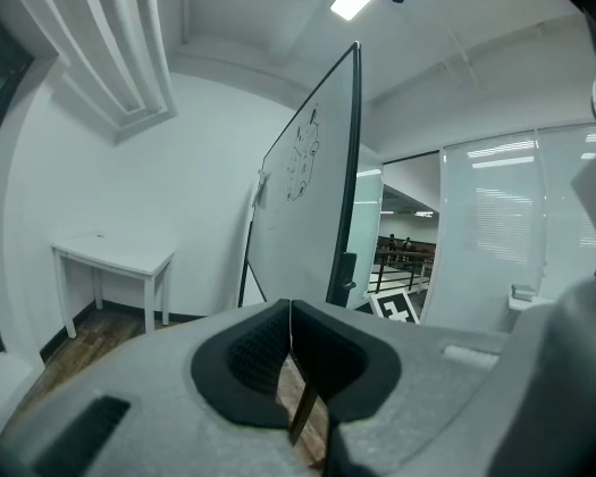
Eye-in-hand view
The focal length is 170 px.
How far is pixel (202, 266) from me, looking through this camera in centimeters? Tell me briefly.
About 155 centimetres from the camera.

How far apart, point to point, are pixel (202, 266) and pixel (421, 287) in centimeters? Tell me briefly.
They're about 486 centimetres apart.

Would you say pixel (382, 105) sits under 500 centimetres away from the camera?
yes

What's the distance from my viewpoint to pixel (367, 286) in centimeters? Tell me briefly.
Pixel (367, 286) sits about 257 centimetres away.

Please estimate how far pixel (165, 142) lies from pixel (367, 286). Give it in centimeters. Tell me briefly.
Roughly 316 centimetres.

pixel (421, 287) vs pixel (439, 300), which is further away
Tell me briefly.
Pixel (421, 287).

Please compare pixel (165, 142) and pixel (249, 302) and say which is nearer to the camera. Tell me briefly.
Pixel (165, 142) is nearer.

Let me check the distance from pixel (439, 300) to pixel (382, 105). Give it in centimeters. Tell me briefly.
roughly 311 centimetres

